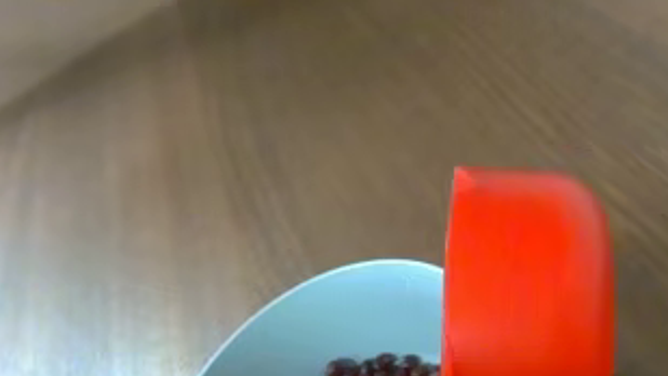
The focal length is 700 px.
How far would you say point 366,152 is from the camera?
46.8 centimetres

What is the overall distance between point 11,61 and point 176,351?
2.139 feet

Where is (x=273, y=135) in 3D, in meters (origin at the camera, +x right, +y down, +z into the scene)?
(-0.043, -0.039, 0.551)

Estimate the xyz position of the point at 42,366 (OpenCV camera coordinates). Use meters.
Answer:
(-0.186, 0.117, 0.479)

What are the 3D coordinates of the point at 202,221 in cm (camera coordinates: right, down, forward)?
(-8.9, 2.4, 51.0)

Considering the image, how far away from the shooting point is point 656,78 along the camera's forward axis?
372 millimetres

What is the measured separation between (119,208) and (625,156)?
402 millimetres

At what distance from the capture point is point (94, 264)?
54.4cm

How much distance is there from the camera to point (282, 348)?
25.8cm

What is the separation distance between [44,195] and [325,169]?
333 millimetres

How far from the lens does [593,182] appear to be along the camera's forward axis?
0.34 meters

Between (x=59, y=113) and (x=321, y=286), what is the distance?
669 mm

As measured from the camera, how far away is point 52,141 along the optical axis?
2.571ft

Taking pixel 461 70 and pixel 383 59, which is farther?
pixel 383 59

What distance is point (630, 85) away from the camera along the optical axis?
38.1 cm

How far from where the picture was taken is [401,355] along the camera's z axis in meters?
0.26

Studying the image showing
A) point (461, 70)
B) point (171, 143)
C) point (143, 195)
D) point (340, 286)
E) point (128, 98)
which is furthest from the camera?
point (128, 98)

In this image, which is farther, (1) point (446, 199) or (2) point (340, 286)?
(1) point (446, 199)

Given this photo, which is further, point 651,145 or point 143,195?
point 143,195

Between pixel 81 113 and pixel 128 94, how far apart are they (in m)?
0.07

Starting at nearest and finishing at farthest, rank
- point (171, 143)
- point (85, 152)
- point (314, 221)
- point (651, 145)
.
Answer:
point (651, 145) < point (314, 221) < point (171, 143) < point (85, 152)

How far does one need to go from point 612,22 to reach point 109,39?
0.69 meters

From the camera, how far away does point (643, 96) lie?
1.207 feet
